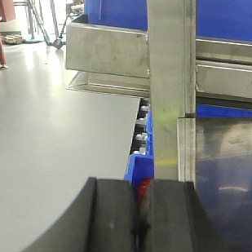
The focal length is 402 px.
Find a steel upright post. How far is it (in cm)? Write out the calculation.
Location: (170, 48)
Edges: (149, 60), (195, 60)
Size in pixels = 195 - 149 = 46 px
True size ≈ 6.0 cm
Depth = focal length × true size / size in pixels = 402 × 6.0 / 46 = 52.4 cm
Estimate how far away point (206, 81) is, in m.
0.55
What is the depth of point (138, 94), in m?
0.63
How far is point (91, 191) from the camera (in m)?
0.11
